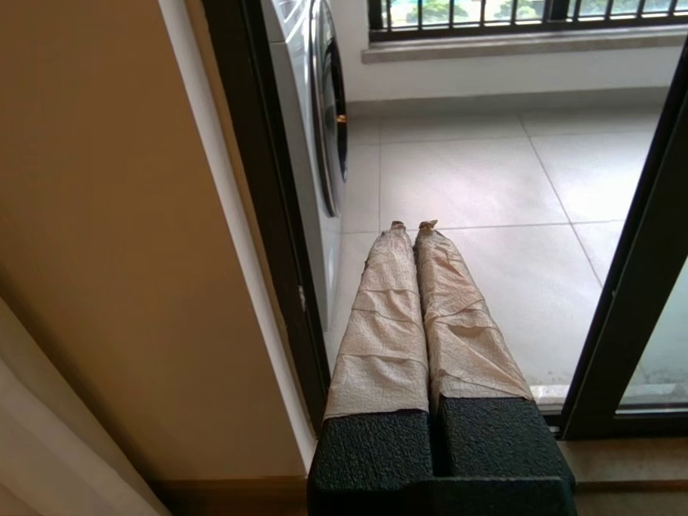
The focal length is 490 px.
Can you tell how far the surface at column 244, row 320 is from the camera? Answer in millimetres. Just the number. 519
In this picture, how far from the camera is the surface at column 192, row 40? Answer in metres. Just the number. 0.411
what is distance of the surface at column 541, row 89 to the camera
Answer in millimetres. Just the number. 2047
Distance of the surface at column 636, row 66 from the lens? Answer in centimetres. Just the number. 197.0
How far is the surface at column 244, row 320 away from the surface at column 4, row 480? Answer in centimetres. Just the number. 23.5
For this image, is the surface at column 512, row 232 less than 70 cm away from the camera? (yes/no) No
